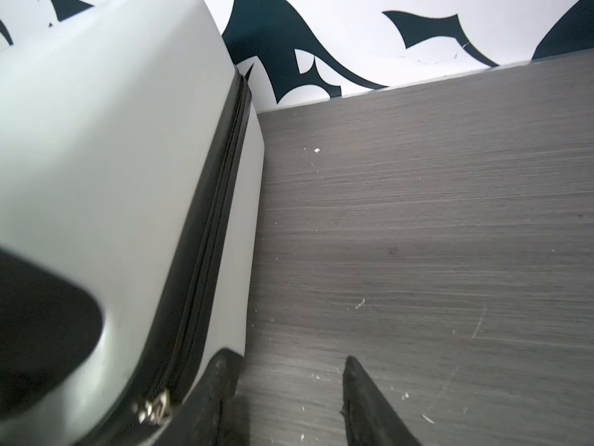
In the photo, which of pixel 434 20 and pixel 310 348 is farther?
pixel 434 20

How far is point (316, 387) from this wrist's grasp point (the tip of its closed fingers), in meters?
0.14

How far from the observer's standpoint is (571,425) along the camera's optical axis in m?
0.17

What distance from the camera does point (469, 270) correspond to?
0.23 metres

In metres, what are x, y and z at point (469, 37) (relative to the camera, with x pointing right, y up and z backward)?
(0.237, 0.240, -0.357)

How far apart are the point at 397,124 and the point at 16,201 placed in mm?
376

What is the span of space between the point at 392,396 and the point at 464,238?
221 mm

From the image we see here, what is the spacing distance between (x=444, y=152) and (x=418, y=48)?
0.573 ft

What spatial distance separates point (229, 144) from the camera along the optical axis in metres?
0.24

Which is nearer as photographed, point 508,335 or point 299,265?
point 508,335

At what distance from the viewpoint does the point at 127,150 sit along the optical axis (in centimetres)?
11.9

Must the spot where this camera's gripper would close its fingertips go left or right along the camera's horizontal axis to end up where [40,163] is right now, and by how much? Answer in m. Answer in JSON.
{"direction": "left", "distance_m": 0.086}

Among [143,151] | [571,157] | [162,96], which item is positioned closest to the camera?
[143,151]

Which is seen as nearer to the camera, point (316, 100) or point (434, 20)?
point (434, 20)

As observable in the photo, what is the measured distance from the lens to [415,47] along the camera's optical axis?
0.37 metres

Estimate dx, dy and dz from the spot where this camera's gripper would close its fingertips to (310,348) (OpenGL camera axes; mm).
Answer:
(16, -56, -133)

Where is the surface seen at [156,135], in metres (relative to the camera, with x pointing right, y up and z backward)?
(-0.081, 0.047, -0.141)

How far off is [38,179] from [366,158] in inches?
12.37

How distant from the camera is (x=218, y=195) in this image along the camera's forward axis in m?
0.19

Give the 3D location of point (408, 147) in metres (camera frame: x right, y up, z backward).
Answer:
(0.141, 0.089, -0.323)

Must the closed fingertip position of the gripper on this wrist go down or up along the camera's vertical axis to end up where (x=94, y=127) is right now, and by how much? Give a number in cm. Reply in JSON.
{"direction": "up", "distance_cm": 9.0}

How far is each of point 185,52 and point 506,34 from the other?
414 mm

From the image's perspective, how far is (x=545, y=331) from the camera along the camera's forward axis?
0.19m

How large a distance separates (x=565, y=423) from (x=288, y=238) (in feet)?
0.81

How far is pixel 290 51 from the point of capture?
39.8 cm

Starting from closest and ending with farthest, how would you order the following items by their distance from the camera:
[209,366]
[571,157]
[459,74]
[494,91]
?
[209,366], [571,157], [494,91], [459,74]

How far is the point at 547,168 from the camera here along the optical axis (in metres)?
0.26
